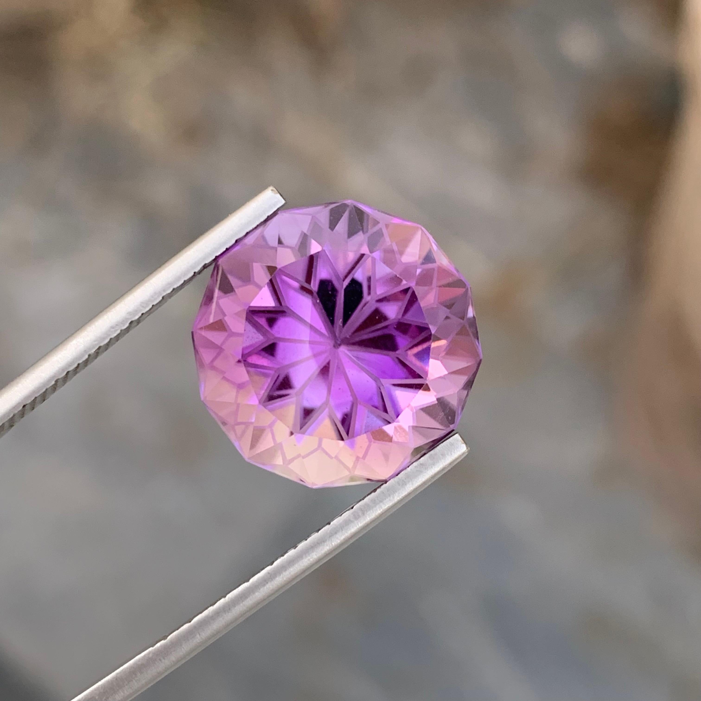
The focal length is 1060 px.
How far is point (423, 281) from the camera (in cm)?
5.8
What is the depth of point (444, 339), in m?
0.058
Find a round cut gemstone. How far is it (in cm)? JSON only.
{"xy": [336, 343], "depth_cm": 5.7}
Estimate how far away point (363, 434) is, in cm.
5.8
